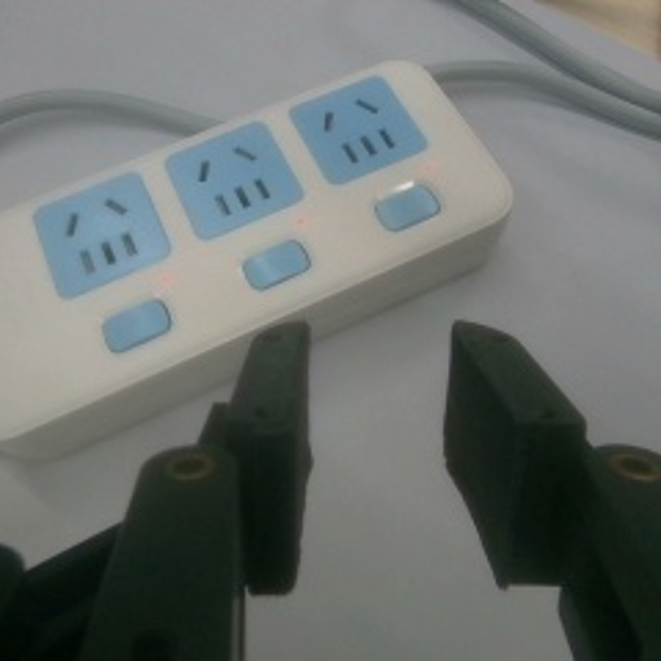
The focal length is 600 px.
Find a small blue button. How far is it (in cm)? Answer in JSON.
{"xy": [139, 323], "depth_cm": 16.6}
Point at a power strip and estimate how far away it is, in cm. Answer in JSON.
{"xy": [304, 213], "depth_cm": 17.8}
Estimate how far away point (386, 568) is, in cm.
16.7
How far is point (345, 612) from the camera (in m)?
0.163
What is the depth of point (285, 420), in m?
0.075
